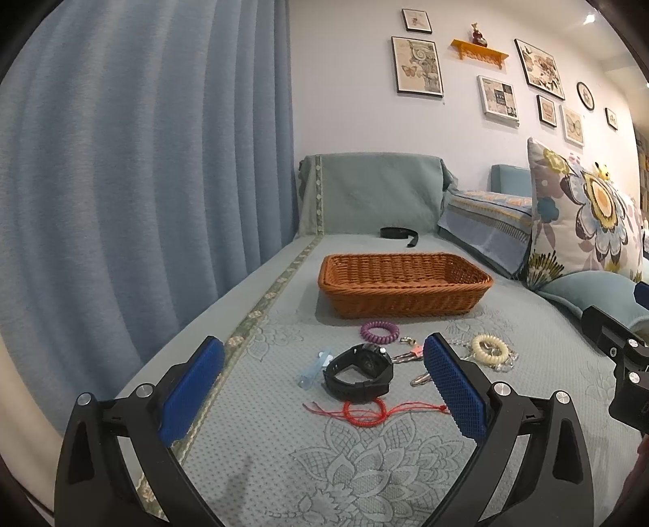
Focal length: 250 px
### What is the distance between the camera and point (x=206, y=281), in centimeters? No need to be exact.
58

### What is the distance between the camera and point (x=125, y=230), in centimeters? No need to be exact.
35

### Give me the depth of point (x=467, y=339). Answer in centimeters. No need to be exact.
30

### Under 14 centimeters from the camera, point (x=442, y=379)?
Yes

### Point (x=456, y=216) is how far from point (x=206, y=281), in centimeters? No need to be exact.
106

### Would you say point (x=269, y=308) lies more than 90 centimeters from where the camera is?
No

